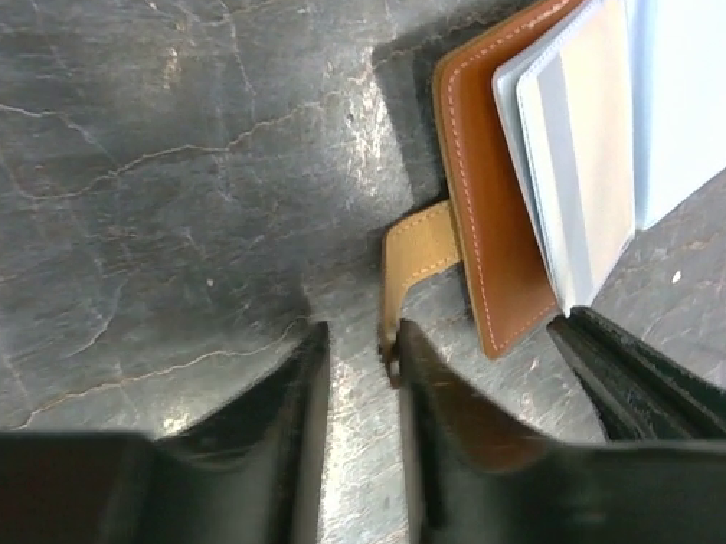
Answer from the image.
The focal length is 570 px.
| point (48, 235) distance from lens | 10.6cm |
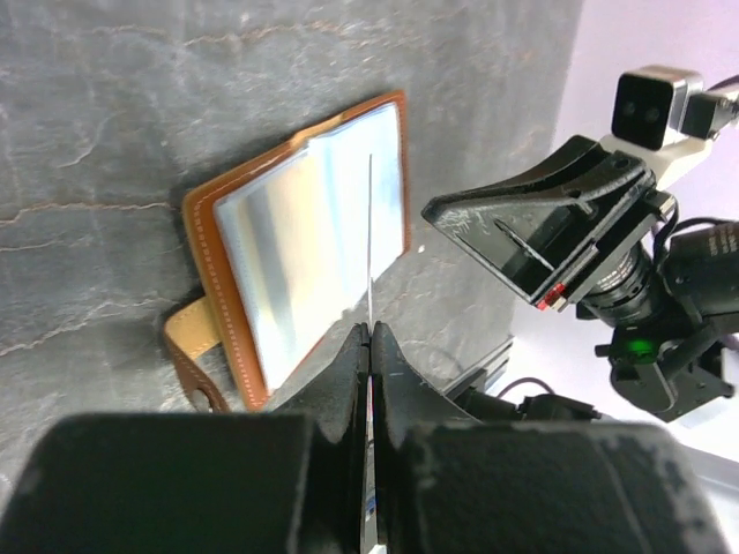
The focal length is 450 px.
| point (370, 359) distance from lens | 11.2cm |
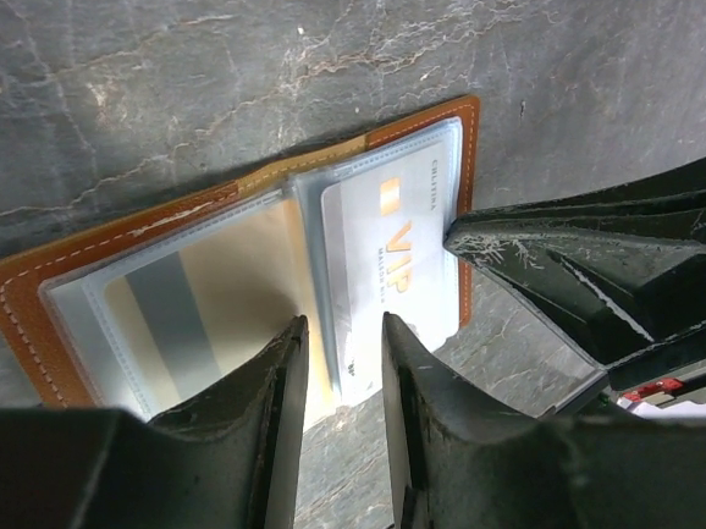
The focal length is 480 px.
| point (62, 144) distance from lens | 9.4cm |
